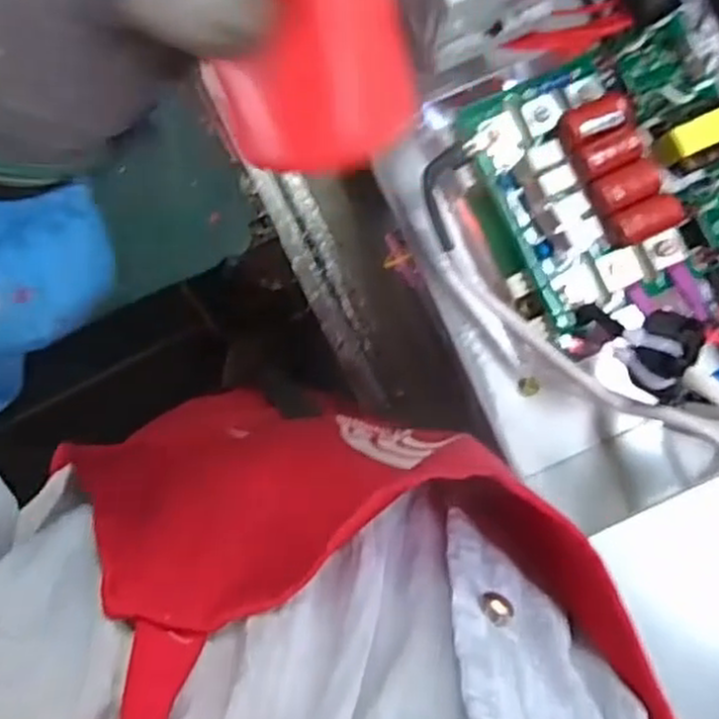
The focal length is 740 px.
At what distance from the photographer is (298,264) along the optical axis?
2.137 ft

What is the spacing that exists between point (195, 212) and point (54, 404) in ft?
1.513

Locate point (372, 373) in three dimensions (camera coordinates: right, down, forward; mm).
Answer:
(10, 5, 660)

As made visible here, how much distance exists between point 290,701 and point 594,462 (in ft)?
0.714

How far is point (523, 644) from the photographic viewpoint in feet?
0.767

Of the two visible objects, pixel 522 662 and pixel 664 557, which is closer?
pixel 522 662

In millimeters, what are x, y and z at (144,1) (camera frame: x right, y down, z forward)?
(-46, -77, 146)

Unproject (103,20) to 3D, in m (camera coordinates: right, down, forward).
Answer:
(-0.056, -0.074, 0.150)

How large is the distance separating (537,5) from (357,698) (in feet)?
0.839

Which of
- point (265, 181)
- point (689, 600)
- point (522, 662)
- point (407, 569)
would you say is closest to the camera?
point (522, 662)

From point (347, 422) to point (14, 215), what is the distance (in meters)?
0.180

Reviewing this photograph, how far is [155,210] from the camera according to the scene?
0.599m

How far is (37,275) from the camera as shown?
0.260m

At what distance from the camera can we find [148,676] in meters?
0.198

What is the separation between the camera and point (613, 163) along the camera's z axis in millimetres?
319

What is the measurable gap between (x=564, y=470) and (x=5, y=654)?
252 mm

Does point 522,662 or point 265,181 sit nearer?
point 522,662

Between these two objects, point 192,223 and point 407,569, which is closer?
point 407,569

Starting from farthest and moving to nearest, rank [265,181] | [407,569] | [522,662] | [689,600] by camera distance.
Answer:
[265,181] → [689,600] → [407,569] → [522,662]

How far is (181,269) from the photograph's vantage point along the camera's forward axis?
616mm

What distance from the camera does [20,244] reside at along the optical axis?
25.0 centimetres

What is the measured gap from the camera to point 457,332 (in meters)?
0.370

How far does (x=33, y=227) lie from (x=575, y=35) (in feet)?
0.784
